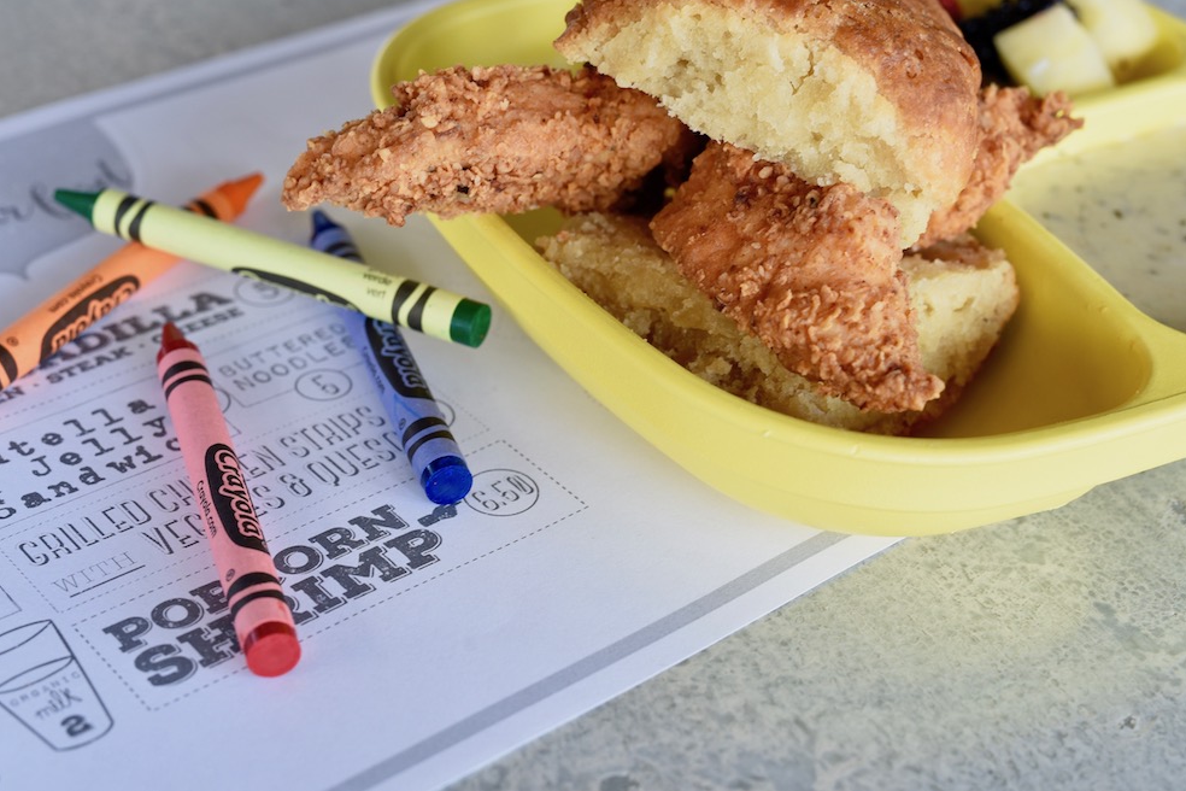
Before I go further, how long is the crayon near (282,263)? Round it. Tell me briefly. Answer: That's around 9 centimetres.
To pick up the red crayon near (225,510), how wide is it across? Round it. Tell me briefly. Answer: Probably around 1 centimetre.
